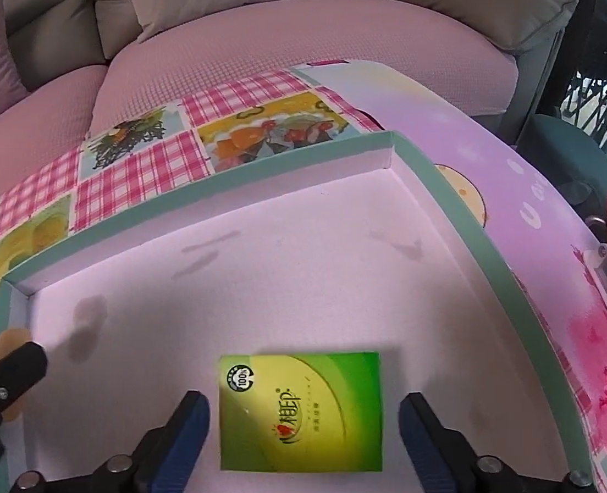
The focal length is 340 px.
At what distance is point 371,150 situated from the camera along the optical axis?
207mm

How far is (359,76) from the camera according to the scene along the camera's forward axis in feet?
1.132

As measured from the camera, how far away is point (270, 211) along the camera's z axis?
0.206 metres

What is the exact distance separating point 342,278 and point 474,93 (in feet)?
1.915

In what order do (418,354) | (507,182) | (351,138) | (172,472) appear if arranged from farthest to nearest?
1. (507,182)
2. (351,138)
3. (418,354)
4. (172,472)

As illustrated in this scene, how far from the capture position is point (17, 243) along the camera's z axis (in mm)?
234

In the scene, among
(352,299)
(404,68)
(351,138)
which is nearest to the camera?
(352,299)

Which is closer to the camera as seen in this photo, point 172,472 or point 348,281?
point 172,472

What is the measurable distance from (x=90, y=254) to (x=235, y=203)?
0.102 m

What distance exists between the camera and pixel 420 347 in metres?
0.149

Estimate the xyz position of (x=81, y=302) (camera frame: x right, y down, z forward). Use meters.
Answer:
(-0.143, 0.030, 0.182)

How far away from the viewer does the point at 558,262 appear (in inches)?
6.95

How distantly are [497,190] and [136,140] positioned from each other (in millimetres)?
316

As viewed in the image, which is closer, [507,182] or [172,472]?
[172,472]

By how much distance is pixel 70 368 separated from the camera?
6.10 inches

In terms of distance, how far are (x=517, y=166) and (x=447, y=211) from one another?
0.131m

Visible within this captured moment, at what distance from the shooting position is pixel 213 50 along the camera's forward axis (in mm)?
457

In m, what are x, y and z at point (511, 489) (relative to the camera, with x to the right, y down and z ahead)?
(0.050, 0.054, 0.052)

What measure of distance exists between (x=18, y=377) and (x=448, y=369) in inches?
7.73

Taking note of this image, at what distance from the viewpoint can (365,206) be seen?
0.662 feet

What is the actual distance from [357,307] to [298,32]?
0.500 meters

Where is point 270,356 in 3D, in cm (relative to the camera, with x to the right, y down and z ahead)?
(-1.3, 4.3, 12.7)
